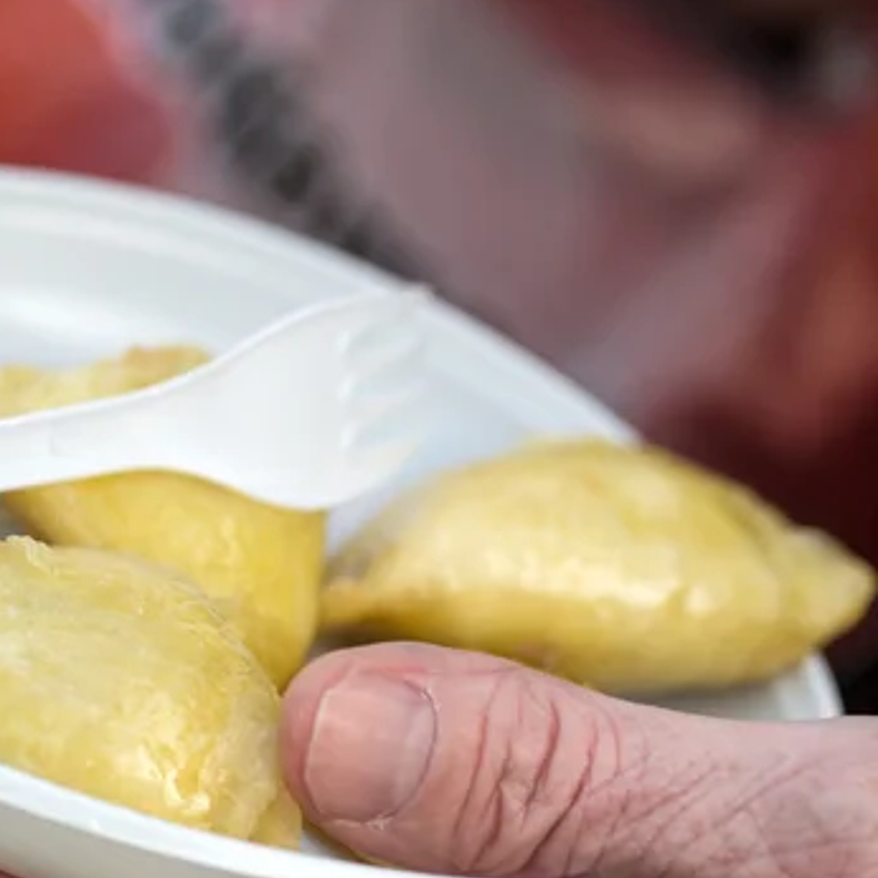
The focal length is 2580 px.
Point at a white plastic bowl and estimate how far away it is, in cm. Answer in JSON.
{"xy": [82, 310], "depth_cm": 38.6}
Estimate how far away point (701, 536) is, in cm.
34.9
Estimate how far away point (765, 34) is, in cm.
47.8
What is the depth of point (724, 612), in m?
0.341
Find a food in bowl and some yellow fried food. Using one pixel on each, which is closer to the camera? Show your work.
Food in bowl: pixel (62, 676), depth: about 28.6 cm
Yellow fried food: pixel (597, 572), depth: about 34.0 cm
Compare the depths: 28.6 < 34.0
Closer: food in bowl
